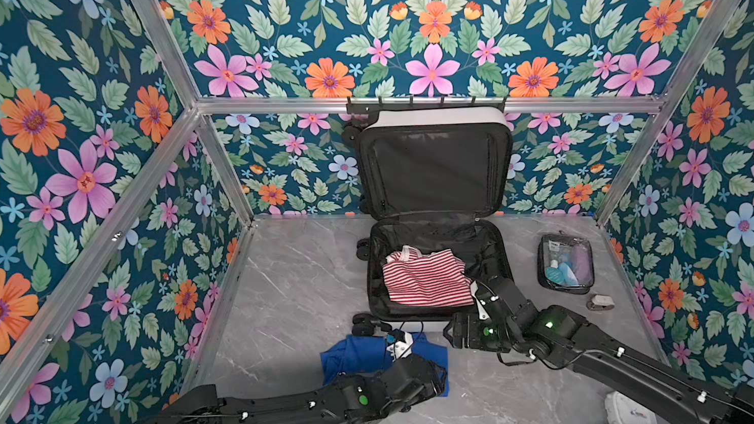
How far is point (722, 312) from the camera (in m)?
0.812
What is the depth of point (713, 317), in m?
0.837
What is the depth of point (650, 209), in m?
1.032
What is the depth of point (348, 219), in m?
1.221
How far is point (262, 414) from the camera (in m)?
0.479
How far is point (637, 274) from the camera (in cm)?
108.9
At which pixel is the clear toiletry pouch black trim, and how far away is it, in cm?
(565, 262), 109.5 cm
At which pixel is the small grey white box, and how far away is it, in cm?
(599, 302), 97.6 cm
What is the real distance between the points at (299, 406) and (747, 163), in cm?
94.6
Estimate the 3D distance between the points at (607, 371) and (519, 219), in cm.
78.4
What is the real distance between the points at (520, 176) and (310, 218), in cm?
69.3
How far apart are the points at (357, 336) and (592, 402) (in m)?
0.571
